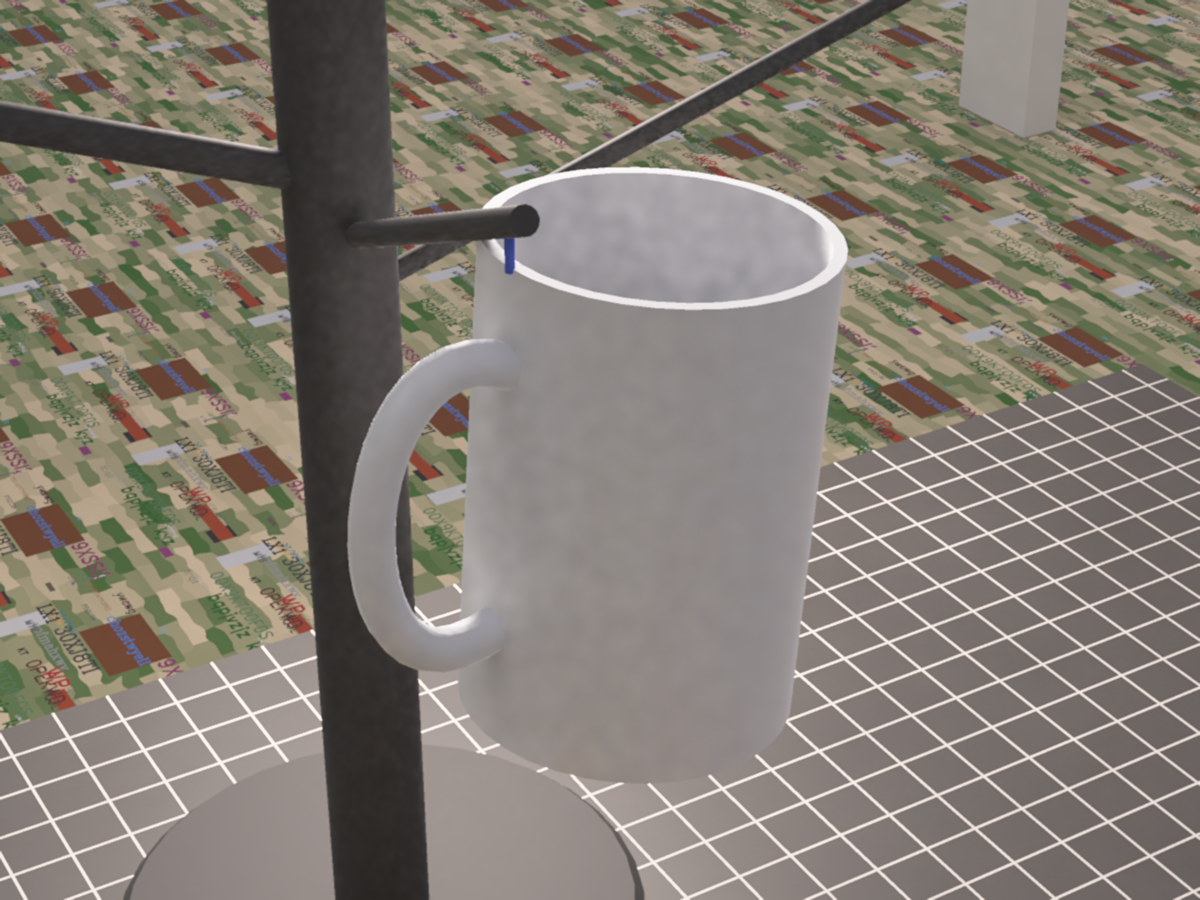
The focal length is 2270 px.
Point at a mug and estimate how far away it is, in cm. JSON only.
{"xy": [624, 473], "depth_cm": 46.8}
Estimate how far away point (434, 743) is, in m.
0.765
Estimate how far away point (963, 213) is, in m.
2.804
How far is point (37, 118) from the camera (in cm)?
51.6
